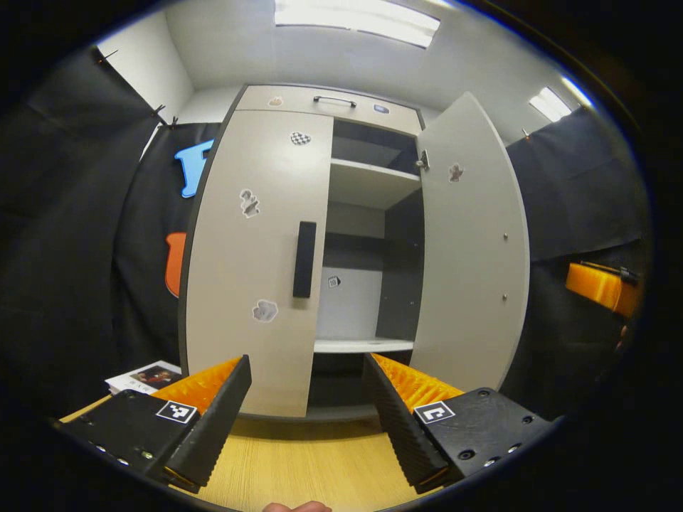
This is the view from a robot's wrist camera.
The point at (413, 314) sits 50.7 cm from the camera.
The grey shoe cabinet at (259, 213) sits 37.9 cm from the camera.
The dark vertical handle at (304, 259) sits 36.1 cm from the camera.
The point at (135, 318) sits 56.5 cm from the camera.
The point at (220, 102) sits 117.8 cm from the camera.
